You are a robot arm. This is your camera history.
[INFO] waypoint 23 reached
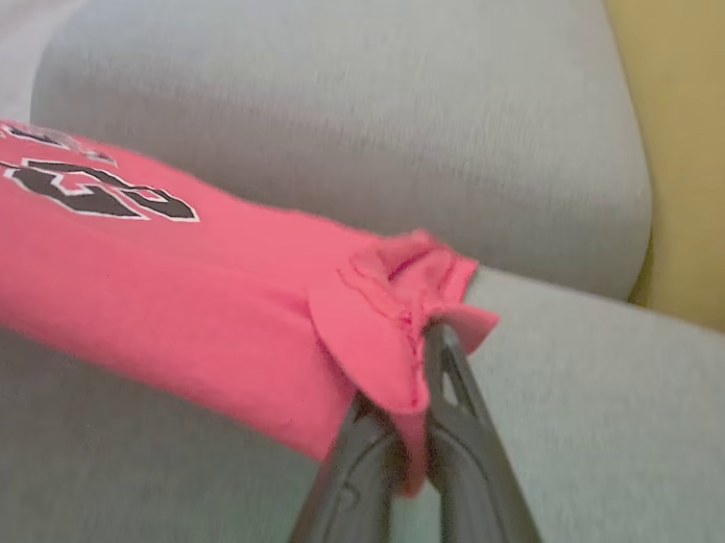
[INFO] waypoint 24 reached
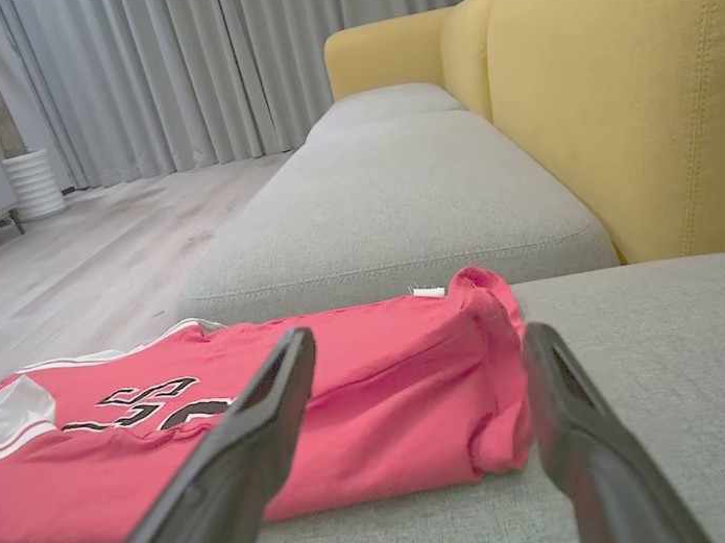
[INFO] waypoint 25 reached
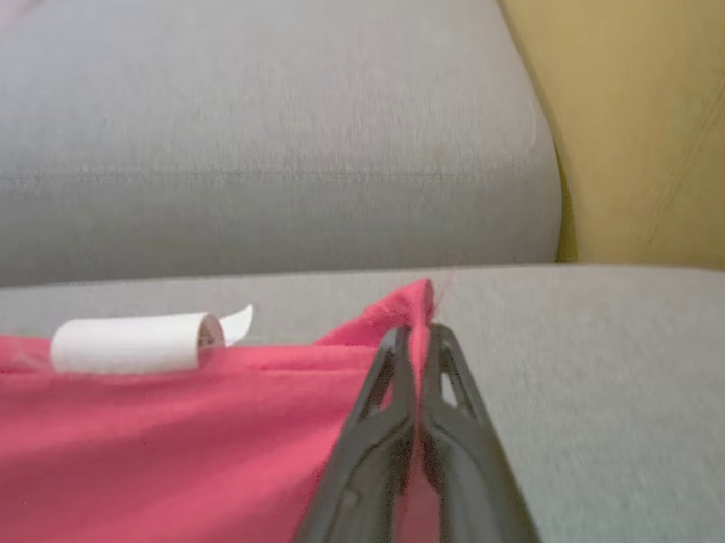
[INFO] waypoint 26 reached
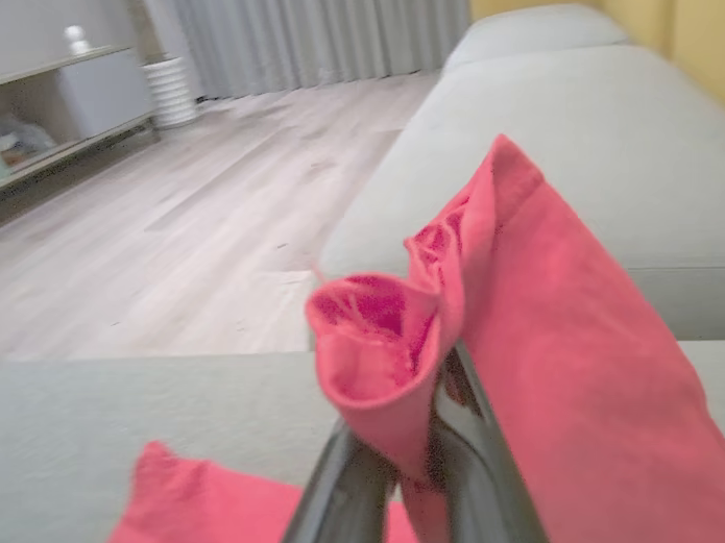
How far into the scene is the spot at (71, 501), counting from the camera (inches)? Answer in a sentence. I'd estimate 11.1 inches.
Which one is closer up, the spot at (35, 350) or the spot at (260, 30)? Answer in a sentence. I'd say the spot at (35, 350).
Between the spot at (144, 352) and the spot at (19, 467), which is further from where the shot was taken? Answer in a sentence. That's the spot at (144, 352).
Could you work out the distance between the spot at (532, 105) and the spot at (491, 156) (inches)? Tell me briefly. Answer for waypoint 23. Around 3.5 inches.
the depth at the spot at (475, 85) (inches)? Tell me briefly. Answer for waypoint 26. Maybe 41.9 inches.
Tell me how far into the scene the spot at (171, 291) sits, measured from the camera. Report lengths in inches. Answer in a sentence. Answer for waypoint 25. It's 11.4 inches away.
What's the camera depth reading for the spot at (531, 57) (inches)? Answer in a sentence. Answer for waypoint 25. It's roughly 21.9 inches from the lens.
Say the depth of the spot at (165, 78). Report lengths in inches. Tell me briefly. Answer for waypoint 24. About 140.3 inches from the camera.
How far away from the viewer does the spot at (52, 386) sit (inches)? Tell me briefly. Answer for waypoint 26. 16.1 inches, roughly.
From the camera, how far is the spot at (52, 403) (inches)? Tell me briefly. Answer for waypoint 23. 7.1 inches or so.
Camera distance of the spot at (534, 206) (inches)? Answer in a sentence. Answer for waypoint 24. It's roughly 25.1 inches from the lens.
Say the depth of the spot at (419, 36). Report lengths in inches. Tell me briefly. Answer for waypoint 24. Roughly 102.5 inches.
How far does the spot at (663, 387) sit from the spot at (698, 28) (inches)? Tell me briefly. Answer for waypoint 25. Roughly 8.7 inches.
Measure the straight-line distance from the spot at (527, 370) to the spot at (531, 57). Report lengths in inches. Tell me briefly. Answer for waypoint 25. 17.5 inches or so.
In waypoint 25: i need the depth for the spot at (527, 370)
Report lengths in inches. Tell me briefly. 8.9 inches or so.
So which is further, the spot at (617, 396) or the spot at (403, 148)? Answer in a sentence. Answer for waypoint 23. I'd go with the spot at (403, 148).
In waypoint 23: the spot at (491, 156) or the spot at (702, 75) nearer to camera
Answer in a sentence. That would be the spot at (491, 156).
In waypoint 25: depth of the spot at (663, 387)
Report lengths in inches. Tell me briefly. 8.6 inches.
